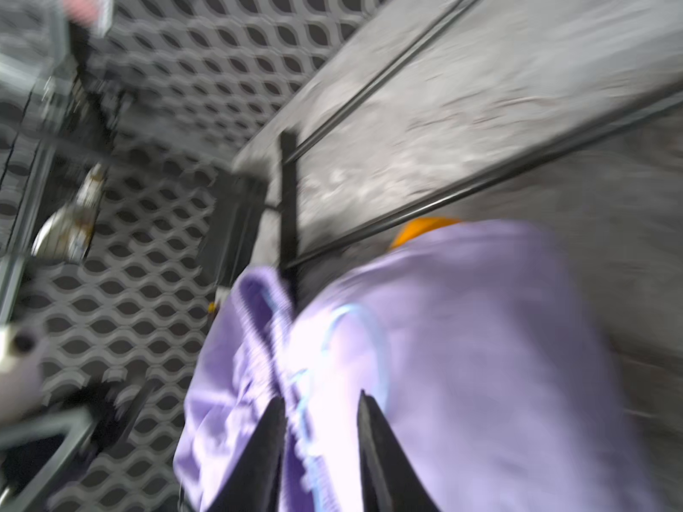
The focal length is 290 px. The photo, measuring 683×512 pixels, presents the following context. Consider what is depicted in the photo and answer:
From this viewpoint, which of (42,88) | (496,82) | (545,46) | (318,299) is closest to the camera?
(318,299)

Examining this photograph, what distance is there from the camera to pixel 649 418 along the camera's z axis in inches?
6.82

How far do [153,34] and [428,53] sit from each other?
50.8 cm

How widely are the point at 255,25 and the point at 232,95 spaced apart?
0.185 m

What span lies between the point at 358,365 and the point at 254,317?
0.525ft

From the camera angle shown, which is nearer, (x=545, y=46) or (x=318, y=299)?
(x=318, y=299)

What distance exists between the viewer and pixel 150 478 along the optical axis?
65.4 cm

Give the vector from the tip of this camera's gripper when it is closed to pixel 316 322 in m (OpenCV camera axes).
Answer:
(-0.010, -0.012, 0.075)

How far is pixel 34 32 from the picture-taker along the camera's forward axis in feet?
1.604

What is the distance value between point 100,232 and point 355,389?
30.50 inches

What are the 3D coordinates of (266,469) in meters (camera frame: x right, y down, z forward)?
(-0.017, 0.044, 0.063)

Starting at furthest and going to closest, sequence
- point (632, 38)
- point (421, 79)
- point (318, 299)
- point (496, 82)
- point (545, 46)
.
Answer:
point (421, 79) > point (496, 82) > point (545, 46) > point (632, 38) > point (318, 299)

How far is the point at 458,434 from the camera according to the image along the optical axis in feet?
0.391

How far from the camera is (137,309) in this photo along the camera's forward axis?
26.54 inches

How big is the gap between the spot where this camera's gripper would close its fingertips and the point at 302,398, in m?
0.099

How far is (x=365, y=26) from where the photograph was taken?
1.497ft

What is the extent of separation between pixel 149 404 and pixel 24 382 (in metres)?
0.535

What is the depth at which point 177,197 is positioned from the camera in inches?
30.47

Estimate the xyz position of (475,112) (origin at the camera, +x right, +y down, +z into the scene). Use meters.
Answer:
(0.130, -0.131, 0.286)

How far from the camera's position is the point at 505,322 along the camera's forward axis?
124 millimetres

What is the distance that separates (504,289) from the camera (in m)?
0.129

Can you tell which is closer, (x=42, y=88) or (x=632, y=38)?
(x=632, y=38)

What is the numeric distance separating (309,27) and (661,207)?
1.717 ft

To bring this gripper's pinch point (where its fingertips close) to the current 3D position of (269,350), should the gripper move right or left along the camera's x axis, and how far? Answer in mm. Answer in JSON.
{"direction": "left", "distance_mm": 60}

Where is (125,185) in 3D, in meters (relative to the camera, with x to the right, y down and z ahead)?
(-0.552, -0.167, 0.691)

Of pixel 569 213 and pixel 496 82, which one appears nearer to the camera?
pixel 569 213

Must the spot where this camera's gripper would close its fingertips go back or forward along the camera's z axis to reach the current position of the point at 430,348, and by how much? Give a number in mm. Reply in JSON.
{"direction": "forward", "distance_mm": 36}
